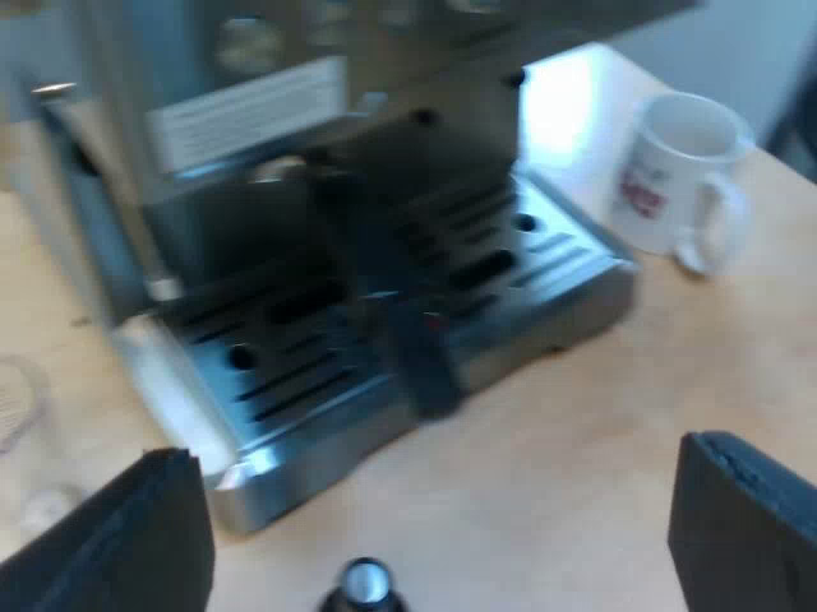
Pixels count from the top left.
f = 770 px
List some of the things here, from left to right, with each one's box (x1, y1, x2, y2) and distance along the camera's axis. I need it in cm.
- silver espresso machine: [0, 0, 692, 532]; 48.2 cm
- clear glass: [0, 356, 83, 558]; 39.2 cm
- white mug: [610, 93, 754, 274]; 60.2 cm

